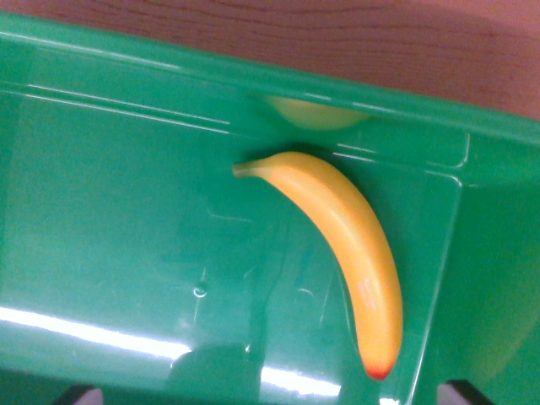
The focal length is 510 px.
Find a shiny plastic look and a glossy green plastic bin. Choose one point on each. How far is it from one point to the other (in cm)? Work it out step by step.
Shiny plastic look: pixel (342, 245), depth ≈ 34.0 cm
Glossy green plastic bin: pixel (110, 253), depth ≈ 36.7 cm
Difference across the image ≈ 16.1 cm
Depth difference = 36.7 - 34.0 = 2.7 cm
Straight-line distance = sqrt(difference across the image^2 + depth difference^2) = sqrt(16.1^2 + 2.7^2) = 16.3 cm
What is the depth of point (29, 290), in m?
0.368
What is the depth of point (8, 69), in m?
0.306
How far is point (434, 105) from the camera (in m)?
0.233
